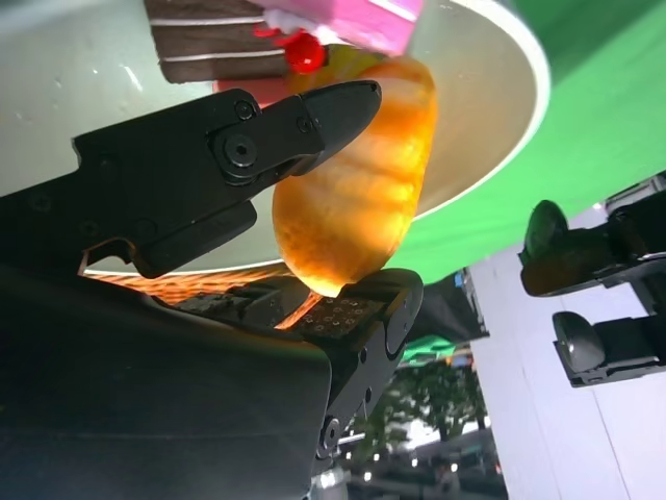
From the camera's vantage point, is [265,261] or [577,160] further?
[577,160]

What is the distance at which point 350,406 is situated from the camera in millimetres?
93

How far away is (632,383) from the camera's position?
1.78m

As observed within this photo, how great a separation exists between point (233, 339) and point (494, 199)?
1.375 feet

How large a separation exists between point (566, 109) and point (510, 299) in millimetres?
2202

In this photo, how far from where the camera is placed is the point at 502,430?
91.16 inches

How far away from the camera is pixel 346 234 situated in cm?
12.5

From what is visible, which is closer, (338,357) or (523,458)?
(338,357)

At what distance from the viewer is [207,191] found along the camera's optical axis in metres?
0.08

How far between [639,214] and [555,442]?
2.33m

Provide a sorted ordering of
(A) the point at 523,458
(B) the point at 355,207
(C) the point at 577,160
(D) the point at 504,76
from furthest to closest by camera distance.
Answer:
(A) the point at 523,458 > (C) the point at 577,160 > (D) the point at 504,76 > (B) the point at 355,207

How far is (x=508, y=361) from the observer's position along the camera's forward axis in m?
2.30

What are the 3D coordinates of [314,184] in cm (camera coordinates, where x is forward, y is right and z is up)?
(12.2, -0.7, 1.9)

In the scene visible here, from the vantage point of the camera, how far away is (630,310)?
182.1cm

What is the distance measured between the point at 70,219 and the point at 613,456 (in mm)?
2398

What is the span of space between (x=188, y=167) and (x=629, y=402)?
2.28 metres

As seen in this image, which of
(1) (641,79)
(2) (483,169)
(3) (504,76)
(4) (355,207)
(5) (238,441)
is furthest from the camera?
(1) (641,79)

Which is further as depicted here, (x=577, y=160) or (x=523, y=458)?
(x=523, y=458)

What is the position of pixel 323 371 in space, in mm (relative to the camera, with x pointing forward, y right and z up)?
(76, -3, -23)

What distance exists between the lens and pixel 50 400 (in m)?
0.04

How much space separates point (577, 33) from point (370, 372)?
235 millimetres

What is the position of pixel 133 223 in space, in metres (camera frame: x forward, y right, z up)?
(0.069, -0.035, 0.004)

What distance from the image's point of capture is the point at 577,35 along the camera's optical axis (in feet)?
0.75
